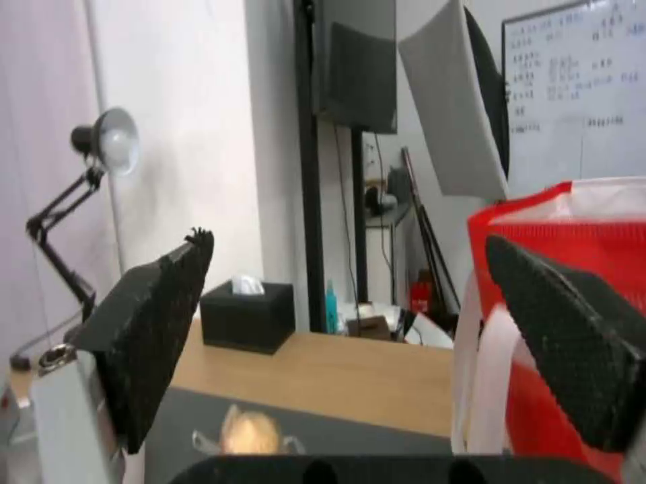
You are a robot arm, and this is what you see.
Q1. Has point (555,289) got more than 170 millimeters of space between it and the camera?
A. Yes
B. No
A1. B

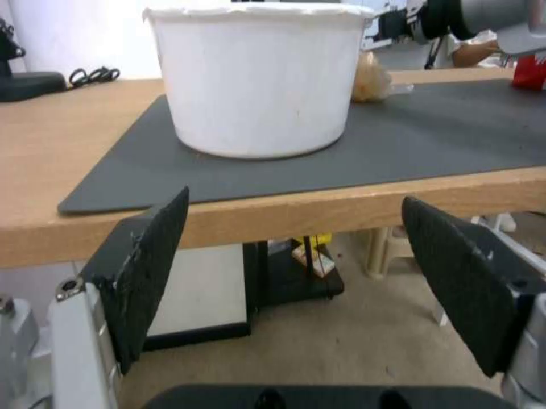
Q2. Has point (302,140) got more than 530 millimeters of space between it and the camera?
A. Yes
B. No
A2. B

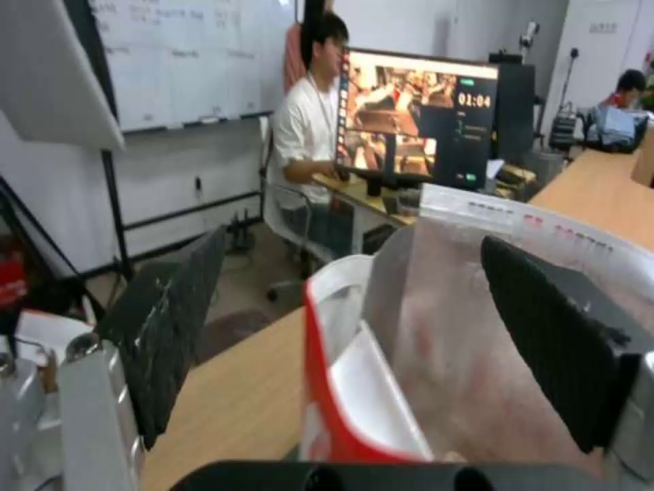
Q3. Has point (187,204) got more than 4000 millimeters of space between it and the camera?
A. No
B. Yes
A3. A

